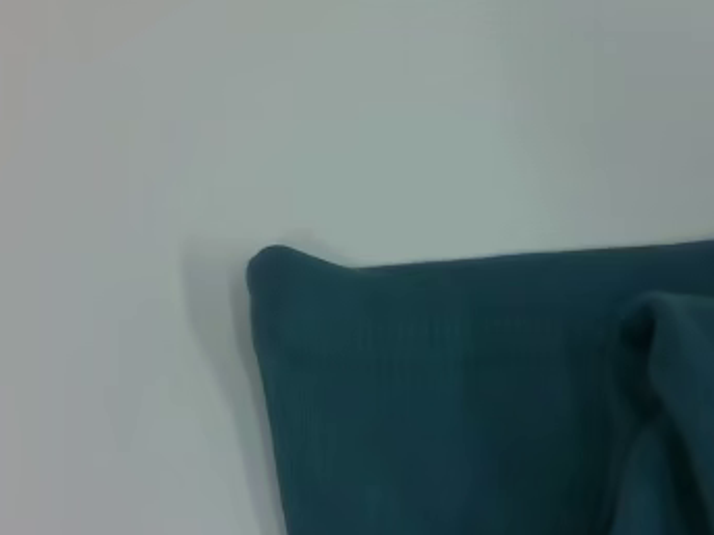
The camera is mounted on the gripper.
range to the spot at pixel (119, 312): 0.247 metres
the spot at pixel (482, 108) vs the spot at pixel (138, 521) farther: The spot at pixel (482, 108)
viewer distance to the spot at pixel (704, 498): 0.212 metres
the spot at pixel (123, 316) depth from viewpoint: 0.246 metres
